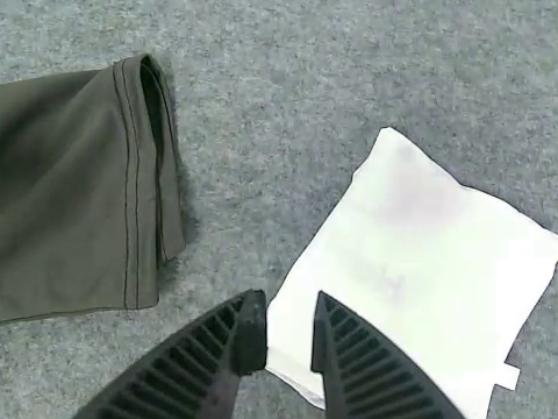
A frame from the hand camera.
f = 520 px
Quick one: depth of the spot at pixel (187, 98)? Roughly is fine.
35cm.

What's the camera's distance to the spot at pixel (172, 315)? Roughly is fine.
32cm.

How far from the camera would you say the folded white shirt located at (421, 257) is? Roughly is fine.
33cm.

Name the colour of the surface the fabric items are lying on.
Grey

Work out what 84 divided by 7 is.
12

what is distance of the spot at pixel (9, 227) to the camera
Roughly is fine.
31cm.

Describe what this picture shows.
A folded white cloth and a dark olive-grey piece of fabric lie on a grey felt-like surface, with two black ribbed gripper fingers reaching in from the bottom.

